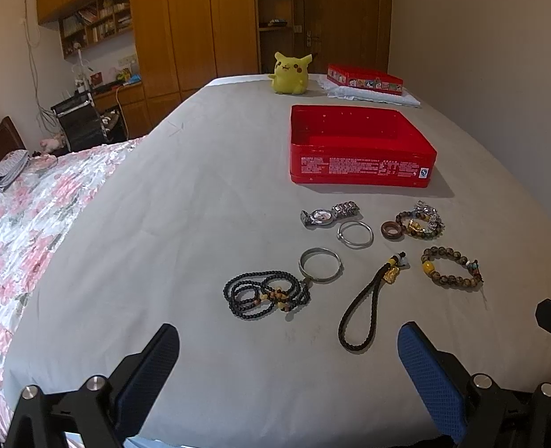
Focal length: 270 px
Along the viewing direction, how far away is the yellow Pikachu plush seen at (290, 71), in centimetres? Depth: 82.3 cm.
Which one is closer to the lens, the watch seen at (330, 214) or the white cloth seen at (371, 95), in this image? Should be the watch.
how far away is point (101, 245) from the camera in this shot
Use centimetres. Point (101, 245) sits about 36.1 cm away.
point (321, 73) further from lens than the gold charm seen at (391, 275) Yes
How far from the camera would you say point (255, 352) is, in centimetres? Estimated at 23.4 cm.
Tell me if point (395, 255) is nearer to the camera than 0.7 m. Yes
